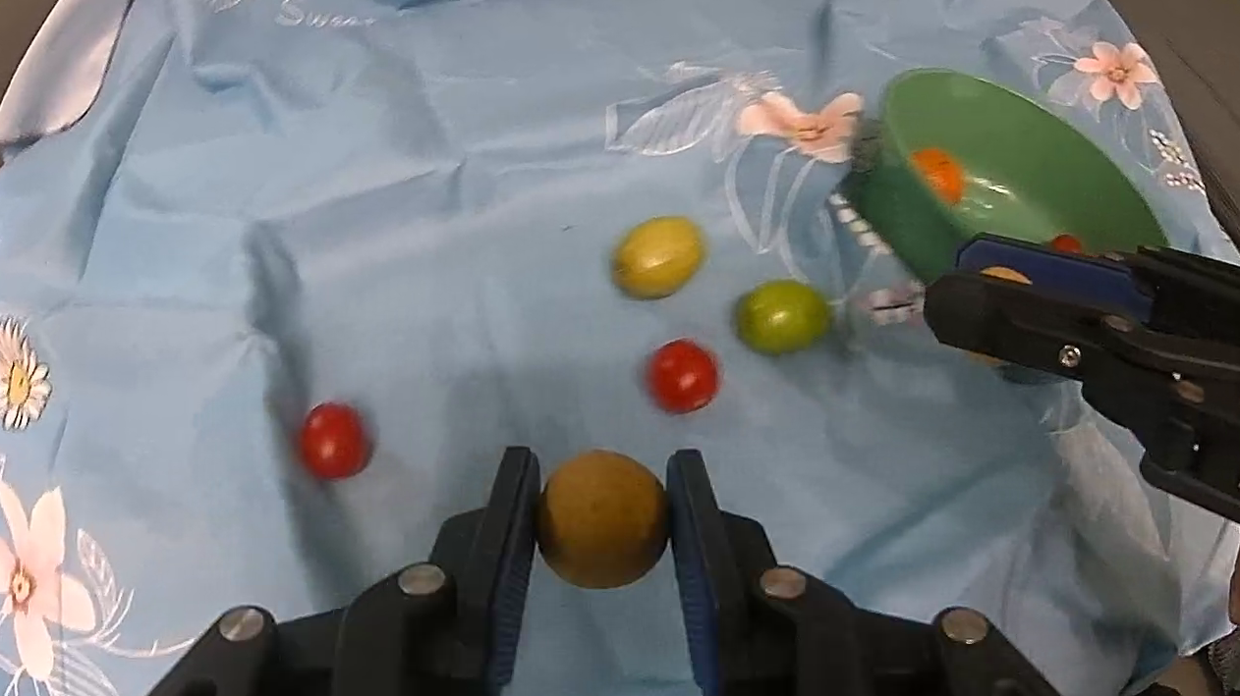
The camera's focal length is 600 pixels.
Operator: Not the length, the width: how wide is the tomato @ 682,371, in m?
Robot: 0.029 meters
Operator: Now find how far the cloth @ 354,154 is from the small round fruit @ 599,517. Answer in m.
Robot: 0.247 meters
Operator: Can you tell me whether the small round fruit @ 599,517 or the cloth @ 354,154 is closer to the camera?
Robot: the small round fruit
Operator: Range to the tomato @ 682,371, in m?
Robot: 0.233 meters
